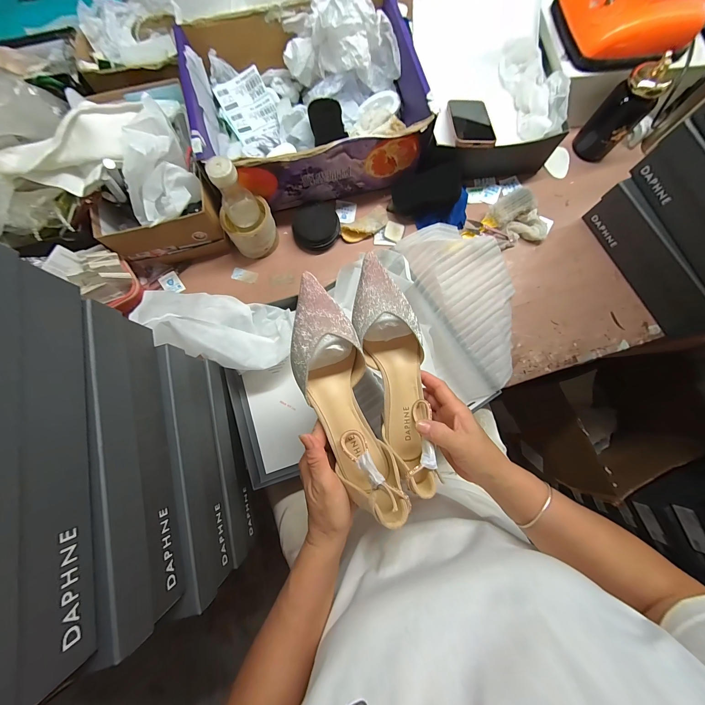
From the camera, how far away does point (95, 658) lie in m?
0.216

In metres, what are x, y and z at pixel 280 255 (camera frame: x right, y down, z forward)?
(-0.145, -0.195, 0.597)

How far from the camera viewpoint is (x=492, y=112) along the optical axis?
607 millimetres

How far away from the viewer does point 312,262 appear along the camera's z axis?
0.601 meters

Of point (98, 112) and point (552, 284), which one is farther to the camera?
point (552, 284)

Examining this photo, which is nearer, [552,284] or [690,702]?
[690,702]

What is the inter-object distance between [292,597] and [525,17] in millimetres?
985

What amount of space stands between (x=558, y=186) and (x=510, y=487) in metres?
0.640

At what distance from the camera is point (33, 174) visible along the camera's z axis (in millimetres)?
467

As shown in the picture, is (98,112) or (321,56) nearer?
(98,112)

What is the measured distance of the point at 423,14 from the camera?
1.912ft

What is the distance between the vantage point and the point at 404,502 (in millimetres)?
282

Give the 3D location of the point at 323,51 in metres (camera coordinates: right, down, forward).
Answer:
(-0.052, -0.546, 0.539)

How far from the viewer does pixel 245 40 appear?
1.870 ft

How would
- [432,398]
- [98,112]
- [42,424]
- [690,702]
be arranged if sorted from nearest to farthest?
1. [690,702]
2. [42,424]
3. [432,398]
4. [98,112]

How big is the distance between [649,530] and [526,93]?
1.080 meters

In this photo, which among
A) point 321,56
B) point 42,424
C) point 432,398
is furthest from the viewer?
point 321,56

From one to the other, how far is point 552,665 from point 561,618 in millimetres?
34

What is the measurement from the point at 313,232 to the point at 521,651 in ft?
1.979

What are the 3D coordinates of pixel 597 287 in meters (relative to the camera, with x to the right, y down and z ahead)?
(0.479, -0.127, 0.583)

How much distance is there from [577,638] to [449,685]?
0.290ft

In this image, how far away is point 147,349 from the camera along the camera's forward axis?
359mm

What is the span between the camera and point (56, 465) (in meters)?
0.221
